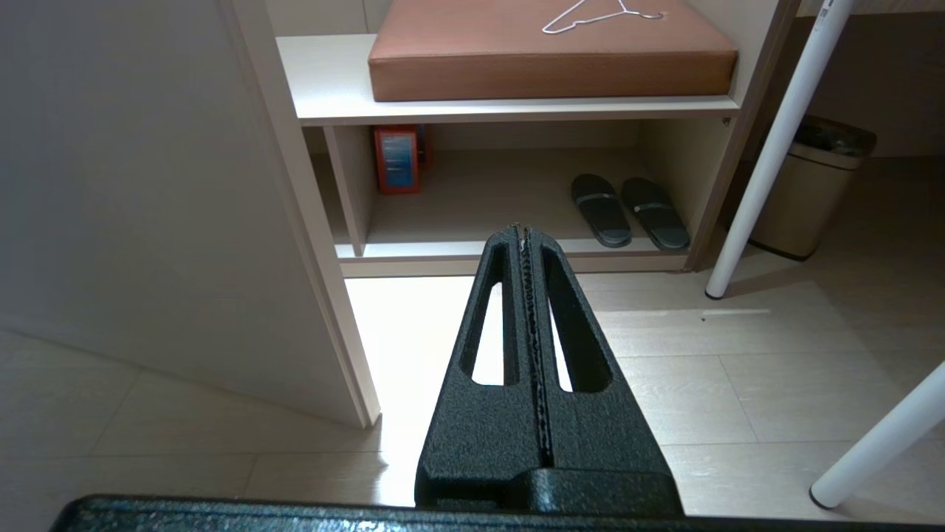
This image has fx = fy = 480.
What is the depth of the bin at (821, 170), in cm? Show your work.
True size: about 31.4 cm
Edge pixels: (783, 255), (842, 124)
Size in the image = sqrt((842 - 783)^2 + (255 - 124)^2) = 144 px
Distance from the camera = focal length * true size / size in the image = 480 * 31.4 / 144 = 104.7 cm
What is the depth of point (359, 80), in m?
1.010
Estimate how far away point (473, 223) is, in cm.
121.8
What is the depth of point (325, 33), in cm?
122.4
